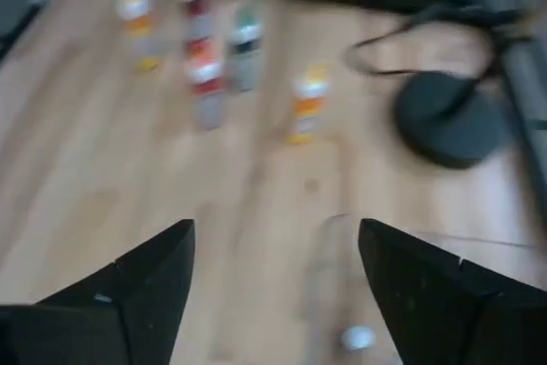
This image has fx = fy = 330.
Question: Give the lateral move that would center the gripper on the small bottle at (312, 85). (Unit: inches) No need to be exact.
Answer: 2 inches to the right, more or less.

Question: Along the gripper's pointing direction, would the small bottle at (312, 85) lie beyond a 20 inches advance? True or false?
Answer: false

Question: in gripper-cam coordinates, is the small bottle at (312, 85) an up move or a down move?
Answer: Up, as the camera sees it.

